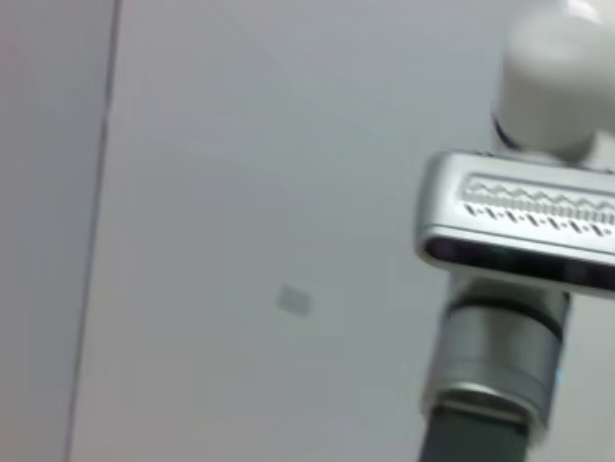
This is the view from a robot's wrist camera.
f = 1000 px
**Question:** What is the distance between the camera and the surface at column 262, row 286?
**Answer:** About 885 mm.

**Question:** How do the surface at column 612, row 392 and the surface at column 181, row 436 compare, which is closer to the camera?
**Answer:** The closer one is the surface at column 181, row 436.

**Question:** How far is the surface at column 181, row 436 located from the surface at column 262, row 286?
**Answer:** Roughly 154 mm in a straight line.

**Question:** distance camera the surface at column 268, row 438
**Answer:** 872 mm or so.

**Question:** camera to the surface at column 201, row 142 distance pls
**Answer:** It's roughly 906 mm from the lens.

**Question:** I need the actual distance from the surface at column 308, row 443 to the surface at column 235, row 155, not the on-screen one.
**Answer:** Around 263 mm.

